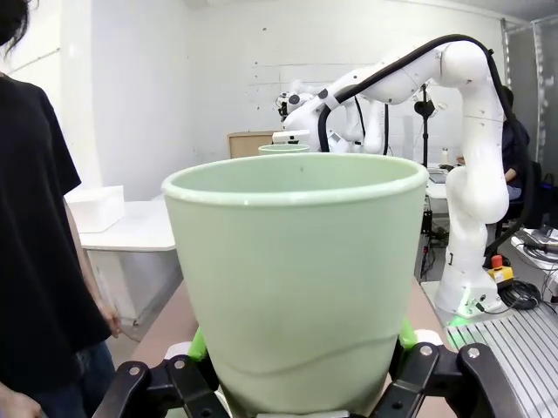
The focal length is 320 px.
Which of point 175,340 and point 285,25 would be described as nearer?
point 175,340

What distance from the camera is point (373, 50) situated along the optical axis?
323.3cm

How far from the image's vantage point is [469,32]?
2.893 meters

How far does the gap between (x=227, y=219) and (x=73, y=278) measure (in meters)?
0.603

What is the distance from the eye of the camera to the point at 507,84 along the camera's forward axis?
9.872 ft

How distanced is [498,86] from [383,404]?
759 millimetres

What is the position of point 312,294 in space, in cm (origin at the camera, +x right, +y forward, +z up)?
(0.7, 7.1, -1.8)

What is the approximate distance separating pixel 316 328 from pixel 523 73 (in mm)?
4199

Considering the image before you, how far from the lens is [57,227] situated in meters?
0.491

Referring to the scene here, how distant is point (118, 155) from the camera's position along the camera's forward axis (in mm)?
1805

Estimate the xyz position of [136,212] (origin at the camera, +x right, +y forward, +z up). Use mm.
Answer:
(-714, 1462, 9)

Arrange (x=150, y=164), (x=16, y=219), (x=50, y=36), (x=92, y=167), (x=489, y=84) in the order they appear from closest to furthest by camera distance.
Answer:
1. (x=16, y=219)
2. (x=489, y=84)
3. (x=92, y=167)
4. (x=150, y=164)
5. (x=50, y=36)

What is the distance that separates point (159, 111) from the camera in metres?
2.437

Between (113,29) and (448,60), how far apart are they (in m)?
1.999

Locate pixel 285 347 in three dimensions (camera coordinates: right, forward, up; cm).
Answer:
(0.1, 7.7, -3.4)

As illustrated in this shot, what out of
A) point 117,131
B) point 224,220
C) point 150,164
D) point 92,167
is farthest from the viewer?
point 150,164

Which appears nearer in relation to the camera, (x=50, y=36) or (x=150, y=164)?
(x=150, y=164)

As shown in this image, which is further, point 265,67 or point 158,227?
point 265,67

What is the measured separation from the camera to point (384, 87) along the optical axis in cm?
65.9

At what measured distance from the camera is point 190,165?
3254mm

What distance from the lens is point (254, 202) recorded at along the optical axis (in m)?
0.063

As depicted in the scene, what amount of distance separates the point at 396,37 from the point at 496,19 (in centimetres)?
148.4

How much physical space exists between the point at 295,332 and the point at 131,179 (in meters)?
2.176
